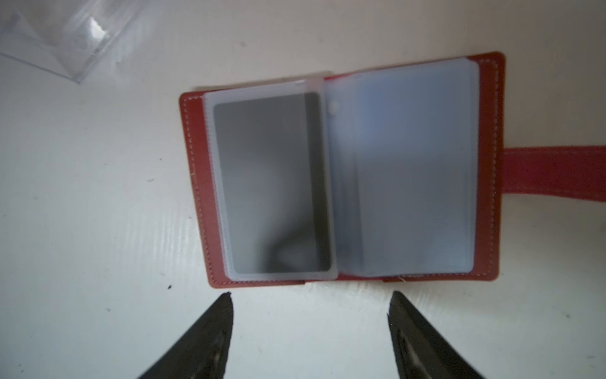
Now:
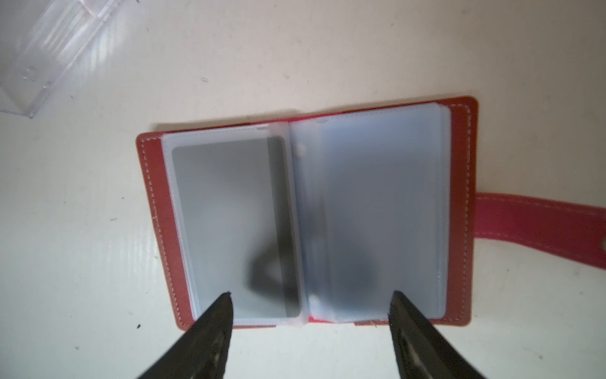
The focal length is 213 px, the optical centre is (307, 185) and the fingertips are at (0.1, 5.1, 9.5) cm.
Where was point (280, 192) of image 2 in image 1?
[315, 149]
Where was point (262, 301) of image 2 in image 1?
[294, 254]
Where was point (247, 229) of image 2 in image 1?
[283, 185]
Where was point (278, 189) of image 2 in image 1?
[313, 144]
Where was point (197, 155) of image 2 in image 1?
[237, 113]
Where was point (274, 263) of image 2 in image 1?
[308, 216]
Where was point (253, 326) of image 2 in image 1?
[283, 282]
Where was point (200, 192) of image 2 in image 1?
[239, 149]
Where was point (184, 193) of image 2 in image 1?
[223, 150]
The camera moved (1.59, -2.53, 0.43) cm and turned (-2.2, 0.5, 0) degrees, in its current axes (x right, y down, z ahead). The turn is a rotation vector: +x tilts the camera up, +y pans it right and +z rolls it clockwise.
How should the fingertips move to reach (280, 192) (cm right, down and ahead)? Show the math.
Same point in image 1: (315, 149)
Lens distortion: small
Without the rotation = (315, 149) rotated by (2.2, -0.5, 0) degrees = (313, 141)
Shift in y = 141 − 192 = -51 px
Pixels from centre = 141 − 185 = -44 px
Depth = (focal length × move down − pixels from centre × move ahead) / shift = (213 × (-2.53) − (-44) × 0.43) / (-51) = (-538.89 − (-18.92)) / (-51) = -519.97 / (-51) = 10.2 cm
Right of the camera = (x − centre x) × depth / focal length = (280 − 307) × 10.2 / 213 = -1.3 cm
Down from the camera = (y − centre y) × depth / focal length = (192 − 185) × 10.2 / 213 = 0.3 cm
Offset = (right, down, depth) − fingertips = (-1.3, 0.3, 10.2) − (0.1, 5.1, 9.5) = (-1.4, -4.8, 0.7) cm
Between the fingers? no
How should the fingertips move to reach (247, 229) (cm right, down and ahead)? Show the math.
Same point in image 1: (283, 185)
Lens distortion: small
Without the rotation = (283, 185) rotated by (2.2, -0.5, 0) degrees = (281, 177)
Shift in y = 177 − 229 = -52 px
Pixels from centre = 177 − 185 = -8 px
Depth = (focal length × move down − pixels from centre × move ahead) / shift = (213 × (-2.53) − (-8) × 0.43) / (-52) = (-538.89 − (-3.44)) / (-52) = -535.45 / (-52) = 10.3 cm
Right of the camera = (x − centre x) × depth / focal length = (247 − 307) × 10.3 / 213 = -2.9 cm
Down from the camera = (y − centre y) × depth / focal length = (229 − 185) × 10.3 / 213 = 2.1 cm
Offset = (right, down, depth) − fingertips = (-2.9, 2.1, 10.3) − (0.1, 5.1, 9.5) = (-3.0, -3.0, 0.8) cm
Between the fingers? no
